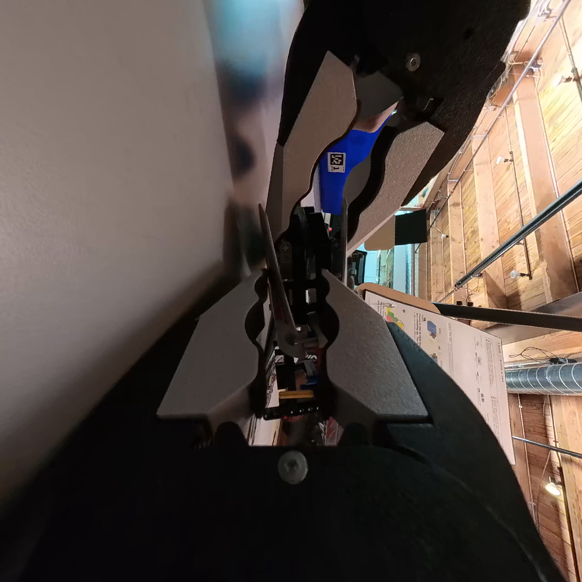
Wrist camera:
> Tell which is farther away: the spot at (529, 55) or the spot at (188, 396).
spot at (529, 55)
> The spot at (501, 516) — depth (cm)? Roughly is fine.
5
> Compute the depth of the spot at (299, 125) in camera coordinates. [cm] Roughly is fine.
12
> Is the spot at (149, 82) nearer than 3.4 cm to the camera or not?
No
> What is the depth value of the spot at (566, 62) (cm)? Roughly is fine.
341
